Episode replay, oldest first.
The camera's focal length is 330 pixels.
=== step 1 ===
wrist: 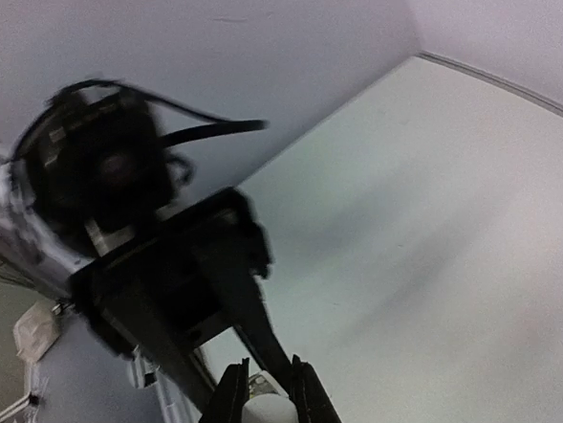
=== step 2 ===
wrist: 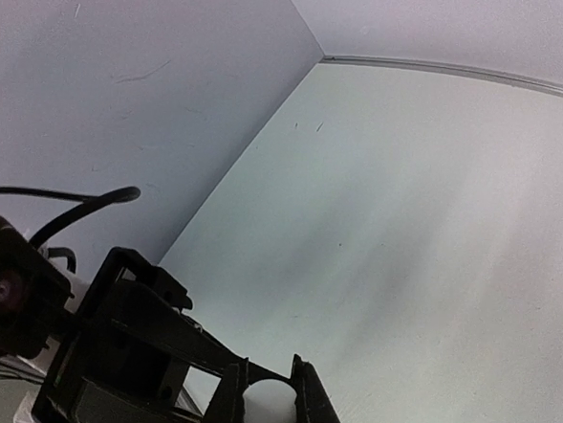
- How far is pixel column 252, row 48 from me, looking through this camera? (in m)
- 0.665m
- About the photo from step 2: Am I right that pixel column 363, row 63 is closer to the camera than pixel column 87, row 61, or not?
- no
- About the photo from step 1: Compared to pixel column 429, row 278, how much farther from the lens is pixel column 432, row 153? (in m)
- 0.127m
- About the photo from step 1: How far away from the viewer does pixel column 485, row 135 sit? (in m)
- 0.490m
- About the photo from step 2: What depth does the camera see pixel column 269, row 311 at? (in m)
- 0.466m
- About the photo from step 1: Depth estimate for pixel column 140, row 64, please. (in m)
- 0.494m
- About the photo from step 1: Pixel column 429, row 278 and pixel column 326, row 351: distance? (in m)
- 0.165m
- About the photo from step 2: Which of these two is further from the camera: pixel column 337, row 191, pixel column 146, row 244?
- pixel column 146, row 244
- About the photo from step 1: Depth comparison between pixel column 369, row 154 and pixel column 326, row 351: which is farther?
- pixel column 369, row 154
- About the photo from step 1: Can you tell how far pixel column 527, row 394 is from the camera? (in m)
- 0.248m
